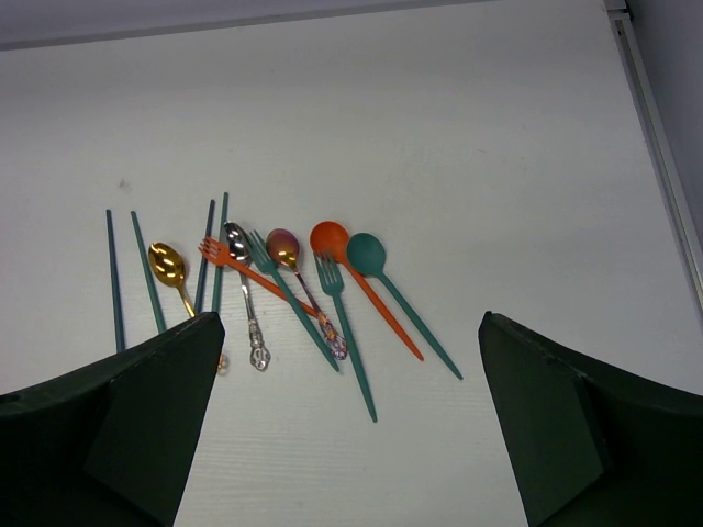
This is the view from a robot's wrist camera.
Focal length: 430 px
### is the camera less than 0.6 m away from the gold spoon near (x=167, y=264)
Yes

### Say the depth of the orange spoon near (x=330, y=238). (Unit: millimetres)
459 mm

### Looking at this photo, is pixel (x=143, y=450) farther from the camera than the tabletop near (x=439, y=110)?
No

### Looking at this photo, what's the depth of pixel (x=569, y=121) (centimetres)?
48.8 cm

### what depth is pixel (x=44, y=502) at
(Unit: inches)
2.7 in

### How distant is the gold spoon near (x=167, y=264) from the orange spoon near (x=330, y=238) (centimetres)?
17.8 cm

